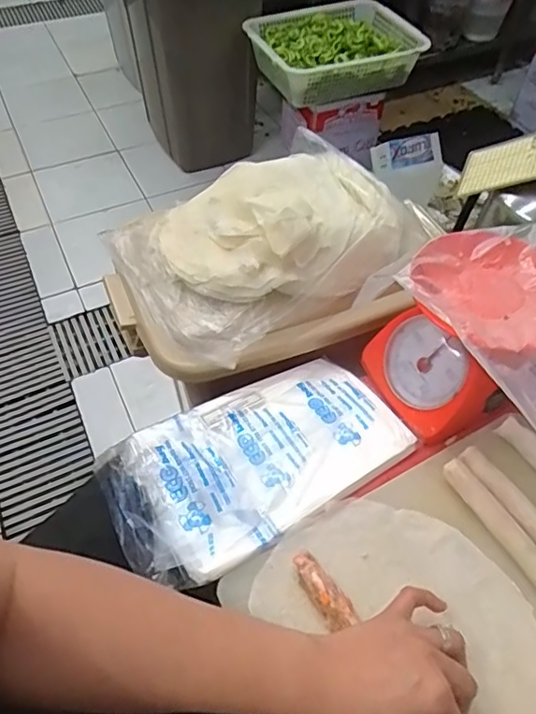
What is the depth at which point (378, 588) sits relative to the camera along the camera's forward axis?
52.2cm

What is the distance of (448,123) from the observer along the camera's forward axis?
6.775ft

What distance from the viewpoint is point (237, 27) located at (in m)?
1.483

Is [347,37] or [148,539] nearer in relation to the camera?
[148,539]

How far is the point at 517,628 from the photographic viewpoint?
500mm

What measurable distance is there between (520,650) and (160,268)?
0.568 meters

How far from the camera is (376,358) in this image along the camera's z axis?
0.666 metres

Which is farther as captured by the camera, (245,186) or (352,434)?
(245,186)

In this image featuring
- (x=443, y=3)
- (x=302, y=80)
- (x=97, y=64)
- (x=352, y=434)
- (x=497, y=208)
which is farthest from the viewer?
(x=97, y=64)

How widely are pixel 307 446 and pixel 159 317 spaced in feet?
0.781

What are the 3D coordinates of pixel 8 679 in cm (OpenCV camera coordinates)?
(-15.3, 19.1, 33.4)

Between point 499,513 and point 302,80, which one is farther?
point 302,80

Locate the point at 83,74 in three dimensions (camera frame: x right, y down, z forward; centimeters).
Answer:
(-79.3, -121.8, 225.7)

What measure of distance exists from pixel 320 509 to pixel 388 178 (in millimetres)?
828

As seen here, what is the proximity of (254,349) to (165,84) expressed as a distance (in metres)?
1.441

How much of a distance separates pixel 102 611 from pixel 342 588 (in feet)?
0.823

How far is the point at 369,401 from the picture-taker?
0.645 metres

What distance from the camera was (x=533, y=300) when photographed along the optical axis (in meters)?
0.563

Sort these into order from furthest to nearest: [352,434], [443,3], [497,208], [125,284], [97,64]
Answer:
[97,64] > [443,3] > [497,208] > [125,284] > [352,434]

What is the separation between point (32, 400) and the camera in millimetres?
1351

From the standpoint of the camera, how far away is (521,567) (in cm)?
52.8

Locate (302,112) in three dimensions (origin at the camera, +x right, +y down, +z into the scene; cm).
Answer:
(9.7, -68.8, 147.8)

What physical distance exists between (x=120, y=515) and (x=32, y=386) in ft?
3.133
